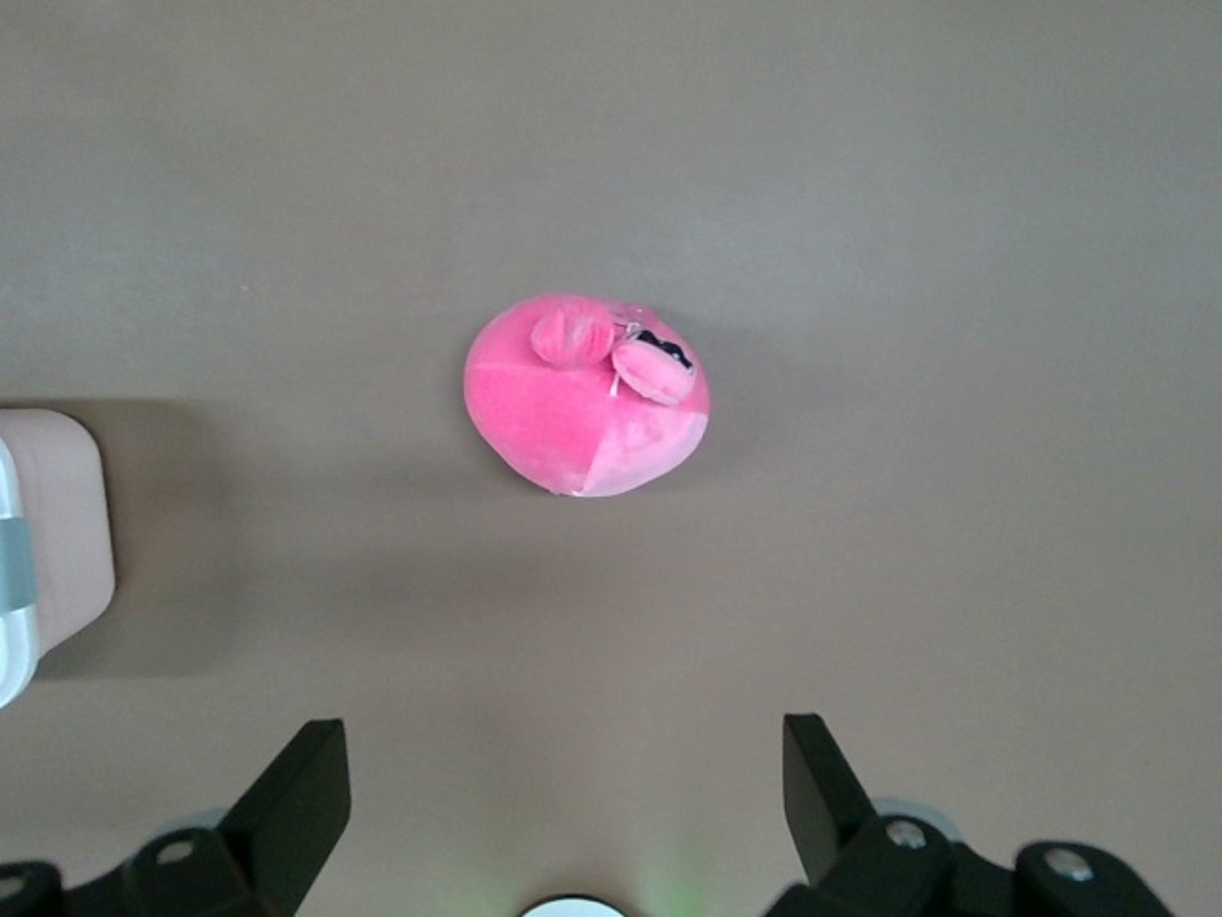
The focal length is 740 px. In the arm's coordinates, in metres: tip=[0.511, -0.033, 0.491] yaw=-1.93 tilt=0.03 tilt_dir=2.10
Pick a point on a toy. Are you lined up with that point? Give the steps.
Toy: at (583, 402)
Going straight down, the gripper lands at: (605, 473)
Gap right in the image ≈ -0.013 m
Gap up in the image ≈ 0.053 m
Image right, in the arm's axes = (cos(yaw), sin(yaw)) = (cos(-1.93), sin(-1.93)) = (-0.352, -0.936)
Image up, in the arm's axes = (-sin(yaw), cos(yaw)) = (0.936, -0.352)
Move = gap right · image right + gap up · image up = -0.013 · (-0.352, -0.936) + 0.053 · (0.936, -0.352) = (0.054, -0.006) m
Target = tip + move = (0.511, -0.033) + (0.054, -0.006) = (0.565, -0.039) m
Length of the move = √(0.054² + (-0.006)²) = 0.054 m
Lined up (within 0.02 m)? 0.054 ≥ 0.02, so no
